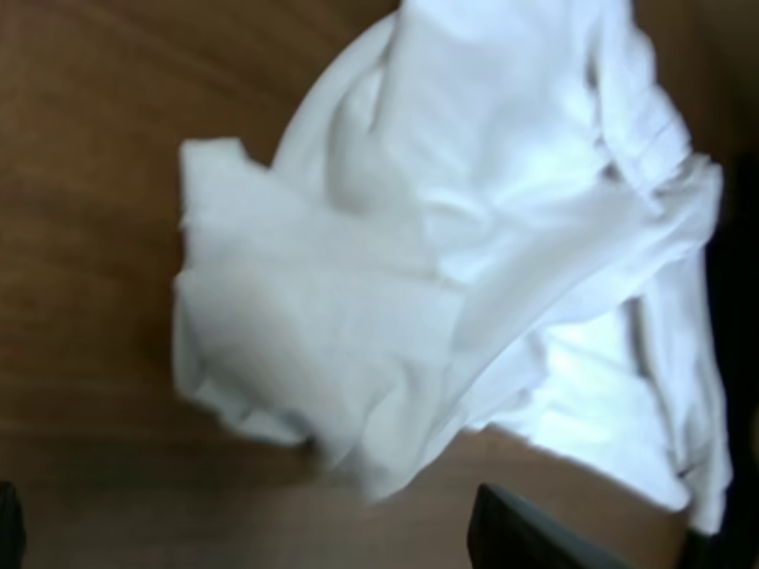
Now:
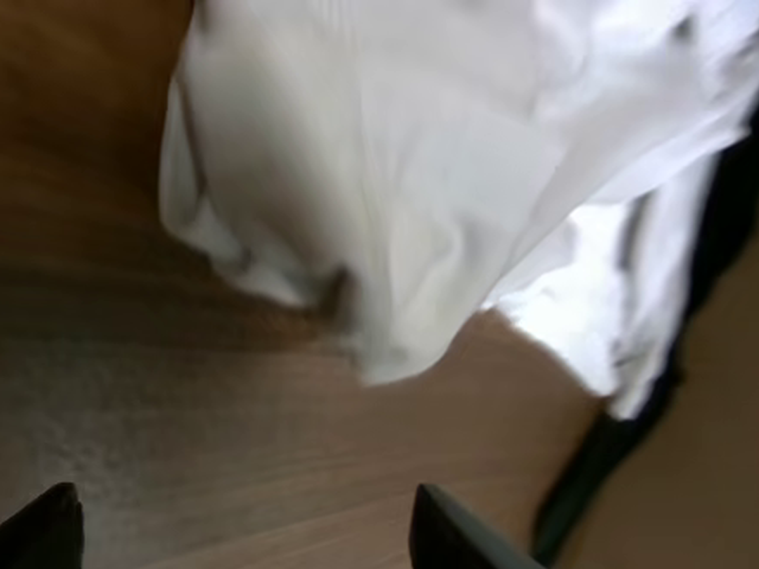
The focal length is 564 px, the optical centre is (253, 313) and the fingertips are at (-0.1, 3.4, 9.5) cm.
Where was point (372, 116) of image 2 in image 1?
[303, 302]
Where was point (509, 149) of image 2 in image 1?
[420, 302]
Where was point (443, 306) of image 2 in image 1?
[403, 429]
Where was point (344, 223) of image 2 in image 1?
[300, 373]
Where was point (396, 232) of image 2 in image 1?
[345, 378]
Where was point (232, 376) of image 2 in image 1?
[253, 510]
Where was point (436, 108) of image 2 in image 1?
[349, 288]
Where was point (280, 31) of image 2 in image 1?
[237, 259]
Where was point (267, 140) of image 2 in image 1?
[234, 329]
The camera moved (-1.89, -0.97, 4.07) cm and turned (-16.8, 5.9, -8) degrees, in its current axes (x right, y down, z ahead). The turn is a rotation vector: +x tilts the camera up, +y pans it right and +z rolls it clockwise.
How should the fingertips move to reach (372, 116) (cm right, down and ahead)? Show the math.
Same point in image 1: (303, 302)
Lens distortion: small
Without the rotation = (303, 302) rotated by (16.8, -5.9, 8) degrees = (259, 135)
Shift in x = 259 - 372 = -113 px
Pixels from centre = 259 - 253 = 6 px
Depth = (focal length * move right - pixels from centre * move ahead) / shift = (564 * (-1.89) - 6 * 4.07) / (-113) = (-1065.96 - 24.42) / (-113) = -1090.38 / (-113) = 9.6 cm
Right of the camera = (x - centre x) * depth / focal length = (372 - 253) * 9.6 / 564 = 2.0 cm
Down from the camera = (y - centre y) * depth / focal length = (116 - 313) * 9.6 / 564 = -3.4 cm
From the fingertips = (right, down, depth) - fingertips = (2.0, -3.4, 9.6) - (-0.1, 3.4, 9.5) = (2.1, -6.8, 0.1) cm
Would the fingertips close on that exact spot? no
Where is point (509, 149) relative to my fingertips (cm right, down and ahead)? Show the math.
Same point in image 1: (420, 302)
Lens distortion: small
Without the rotation = (420, 302) rotated by (16.8, -5.9, 8) degrees = (376, 154)
Shift in x = 376 - 509 = -133 px
Pixels from centre = 376 - 253 = 123 px
Depth = (focal length * move right - pixels from centre * move ahead) / shift = (564 * (-1.89) - 123 * 4.07) / (-133) = (-1065.96 - 500.61) / (-133) = -1566.57 / (-133) = 11.8 cm
Right of the camera = (x - centre x) * depth / focal length = (509 - 253) * 11.8 / 564 = 5.4 cm
Down from the camera = (y - centre y) * depth / focal length = (149 - 313) * 11.8 / 564 = -3.4 cm
From the fingertips = (right, down, depth) - fingertips = (5.4, -3.4, 11.8) - (-0.1, 3.4, 9.5) = (5.5, -6.8, 2.3) cm
Would the fingertips close on that exact spot? no
